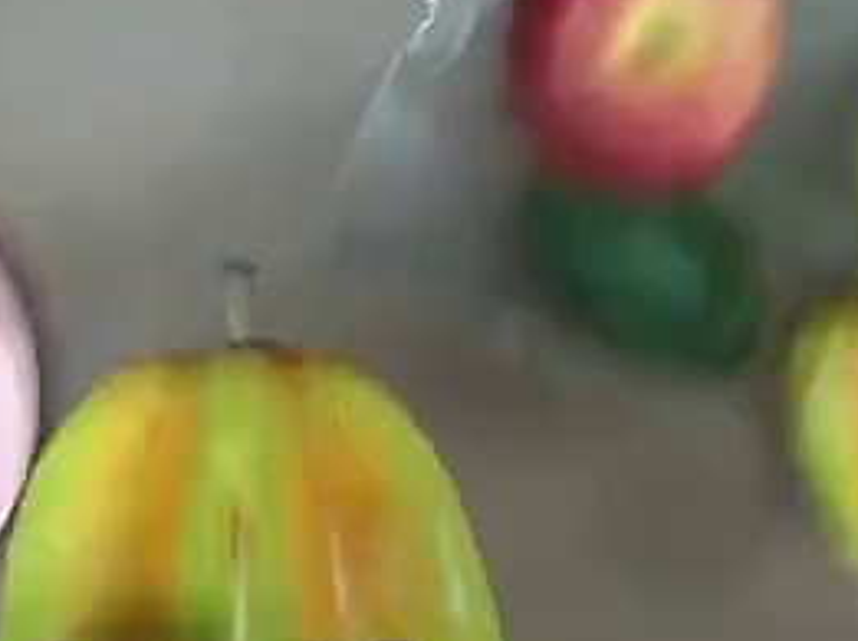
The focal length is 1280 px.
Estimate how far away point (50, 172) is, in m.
0.488
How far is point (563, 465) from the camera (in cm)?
51.2
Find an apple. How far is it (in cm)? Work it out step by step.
Position in the image: (649, 8)
Edge pixels: (511, 46), (780, 46)
Apparent size = 780 - 511 = 269 px
True size ≈ 6.9 cm
Distance = focal length · true size / apparent size = 1280 · 6.9 / 269 = 32.8 cm
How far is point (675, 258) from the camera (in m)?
0.414
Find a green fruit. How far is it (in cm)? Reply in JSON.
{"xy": [665, 277], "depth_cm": 41.4}
